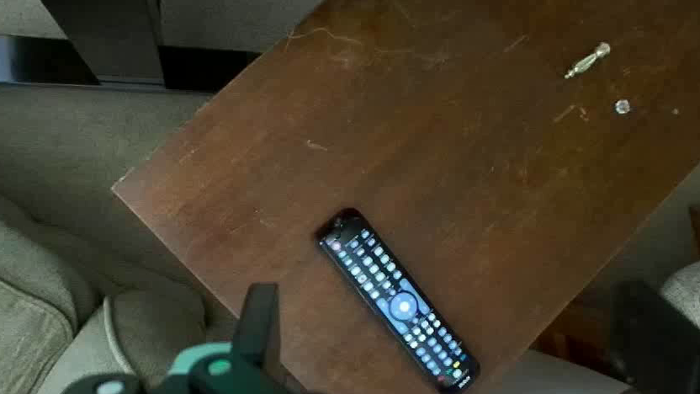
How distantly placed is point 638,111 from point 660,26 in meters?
0.10

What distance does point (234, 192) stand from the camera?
22.46 inches

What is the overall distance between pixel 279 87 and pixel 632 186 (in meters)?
0.39

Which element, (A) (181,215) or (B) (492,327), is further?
(B) (492,327)

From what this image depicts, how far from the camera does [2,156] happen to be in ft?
3.45

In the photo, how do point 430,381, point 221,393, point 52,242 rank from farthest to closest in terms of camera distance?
1. point 52,242
2. point 430,381
3. point 221,393

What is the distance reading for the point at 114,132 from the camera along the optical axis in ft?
3.60

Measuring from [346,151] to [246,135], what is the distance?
0.312 ft

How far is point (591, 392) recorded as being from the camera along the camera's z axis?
0.84 m

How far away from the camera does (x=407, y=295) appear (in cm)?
58.7

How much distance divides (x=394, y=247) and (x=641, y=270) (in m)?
0.94

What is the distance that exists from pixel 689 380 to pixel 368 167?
0.48m

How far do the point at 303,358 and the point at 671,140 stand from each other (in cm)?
46.2

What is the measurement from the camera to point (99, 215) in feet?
3.57

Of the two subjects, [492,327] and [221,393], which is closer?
[221,393]

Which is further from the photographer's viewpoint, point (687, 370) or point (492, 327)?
point (492, 327)

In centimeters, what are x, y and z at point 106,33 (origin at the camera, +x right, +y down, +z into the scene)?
(-28.9, -19.3, 73.2)

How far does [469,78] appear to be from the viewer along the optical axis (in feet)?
2.06

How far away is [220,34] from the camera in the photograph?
1.14 m

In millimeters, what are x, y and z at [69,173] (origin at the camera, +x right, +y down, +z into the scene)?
(-495, -42, 1077)

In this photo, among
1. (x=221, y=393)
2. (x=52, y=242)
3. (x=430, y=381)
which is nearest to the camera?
(x=221, y=393)

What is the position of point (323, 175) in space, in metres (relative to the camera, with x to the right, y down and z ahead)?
(-0.026, -0.020, 0.589)

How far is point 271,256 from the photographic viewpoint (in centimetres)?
57.7
